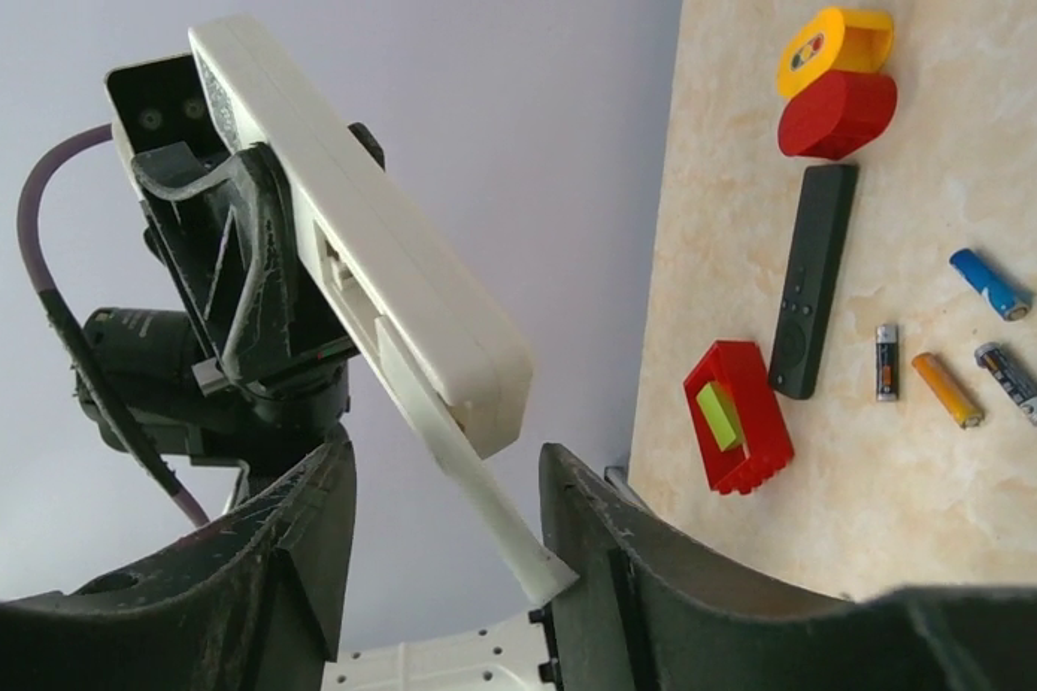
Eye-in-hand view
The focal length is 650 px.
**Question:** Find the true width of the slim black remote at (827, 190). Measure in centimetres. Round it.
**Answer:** 3 centimetres

